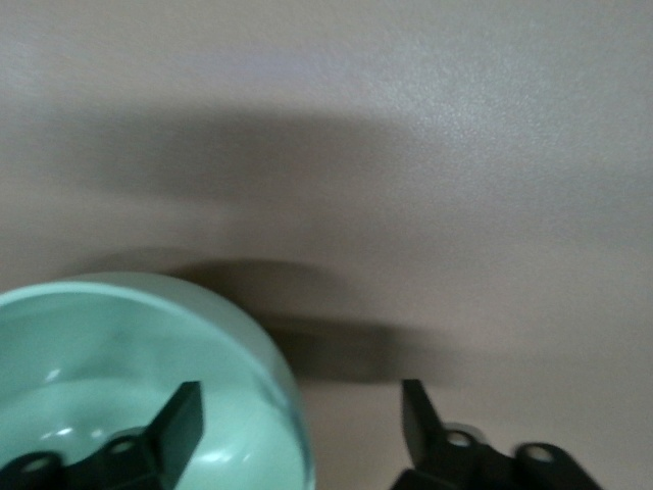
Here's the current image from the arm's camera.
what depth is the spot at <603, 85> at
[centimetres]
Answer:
~15 cm
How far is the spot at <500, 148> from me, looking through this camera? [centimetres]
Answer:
~16 cm
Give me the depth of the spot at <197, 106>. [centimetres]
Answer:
~16 cm
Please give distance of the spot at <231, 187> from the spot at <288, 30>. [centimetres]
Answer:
~6 cm
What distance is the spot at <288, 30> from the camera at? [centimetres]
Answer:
~15 cm
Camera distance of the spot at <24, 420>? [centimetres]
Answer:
~17 cm
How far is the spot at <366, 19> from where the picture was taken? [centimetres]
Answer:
~14 cm
